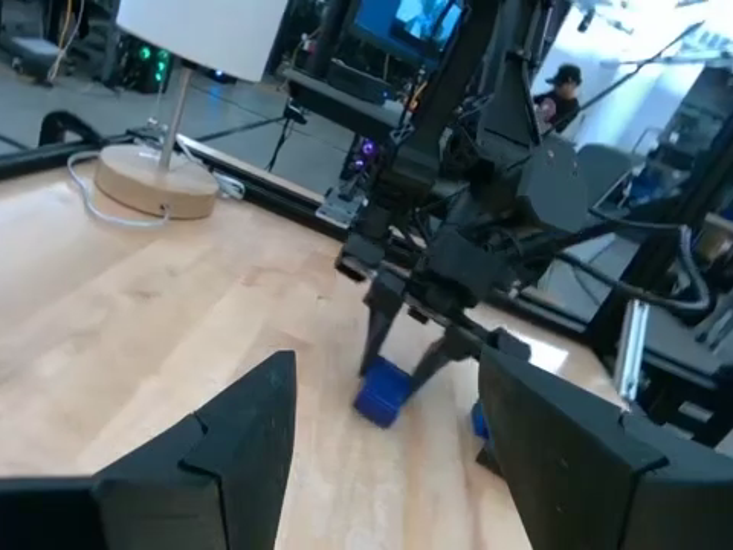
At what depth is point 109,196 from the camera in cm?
53.0

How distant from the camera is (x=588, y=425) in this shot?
7.1 centimetres

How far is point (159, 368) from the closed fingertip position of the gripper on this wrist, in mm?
273

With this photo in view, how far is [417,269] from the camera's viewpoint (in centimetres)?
41.5

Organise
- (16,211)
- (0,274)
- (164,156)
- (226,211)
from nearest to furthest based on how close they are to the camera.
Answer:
(0,274) → (16,211) → (164,156) → (226,211)

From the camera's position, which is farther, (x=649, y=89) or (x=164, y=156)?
(x=649, y=89)

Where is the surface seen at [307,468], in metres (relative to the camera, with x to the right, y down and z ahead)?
(-0.038, 0.123, 0.312)

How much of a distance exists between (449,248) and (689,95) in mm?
5009

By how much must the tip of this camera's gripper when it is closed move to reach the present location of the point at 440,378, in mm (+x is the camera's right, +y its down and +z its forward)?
(66, 79, 370)

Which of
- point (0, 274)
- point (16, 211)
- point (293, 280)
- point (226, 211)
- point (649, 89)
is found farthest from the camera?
point (649, 89)

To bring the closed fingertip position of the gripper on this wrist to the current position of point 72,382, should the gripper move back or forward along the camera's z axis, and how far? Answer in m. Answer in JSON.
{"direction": "forward", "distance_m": 0.183}

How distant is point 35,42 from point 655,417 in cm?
485.9

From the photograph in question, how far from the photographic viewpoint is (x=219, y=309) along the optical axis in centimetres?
42.9

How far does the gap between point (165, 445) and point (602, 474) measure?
0.189ft

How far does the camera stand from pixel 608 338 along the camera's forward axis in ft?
2.31

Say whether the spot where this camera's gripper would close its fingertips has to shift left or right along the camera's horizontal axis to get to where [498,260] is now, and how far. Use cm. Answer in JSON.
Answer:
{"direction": "right", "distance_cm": 9.3}

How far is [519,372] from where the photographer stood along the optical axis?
0.09 metres

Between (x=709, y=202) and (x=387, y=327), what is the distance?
0.48 metres

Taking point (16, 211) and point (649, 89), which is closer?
point (16, 211)

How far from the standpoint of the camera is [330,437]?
13.64 inches

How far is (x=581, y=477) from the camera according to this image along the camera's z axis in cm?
7.0

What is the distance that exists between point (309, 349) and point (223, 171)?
1.254 ft

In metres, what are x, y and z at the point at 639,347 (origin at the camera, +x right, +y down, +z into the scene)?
(0.351, 0.094, 0.654)

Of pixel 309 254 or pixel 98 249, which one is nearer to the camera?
pixel 98 249

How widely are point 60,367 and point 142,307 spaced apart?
9.4cm

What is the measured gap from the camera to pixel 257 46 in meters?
0.51

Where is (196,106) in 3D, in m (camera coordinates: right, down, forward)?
(-1.669, -1.650, 4.756)
